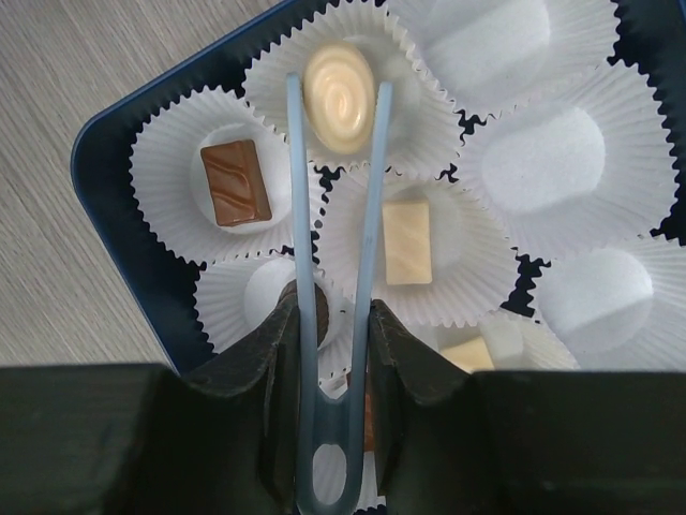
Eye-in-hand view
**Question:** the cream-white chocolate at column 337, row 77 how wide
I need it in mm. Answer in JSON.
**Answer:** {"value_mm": 23}

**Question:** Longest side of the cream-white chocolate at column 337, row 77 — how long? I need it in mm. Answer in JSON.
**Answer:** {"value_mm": 34}

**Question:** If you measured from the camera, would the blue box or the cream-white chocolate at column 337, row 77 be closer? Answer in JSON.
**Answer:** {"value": "cream-white chocolate"}

